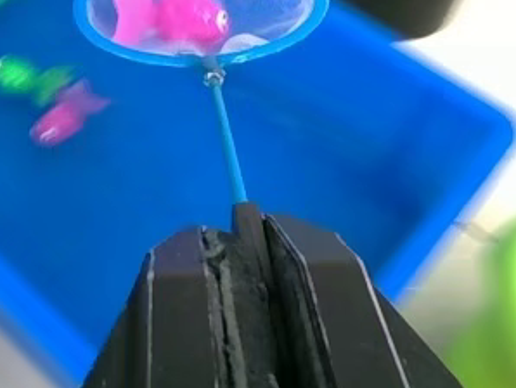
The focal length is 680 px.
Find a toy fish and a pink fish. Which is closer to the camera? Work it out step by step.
Toy fish: at (184, 14), depth ≈ 20.6 cm
Pink fish: at (77, 104), depth ≈ 32.2 cm
Compare the depths: 20.6 < 32.2
Closer: toy fish
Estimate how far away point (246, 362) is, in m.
0.065
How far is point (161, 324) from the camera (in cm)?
6.7
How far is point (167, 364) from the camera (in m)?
0.063
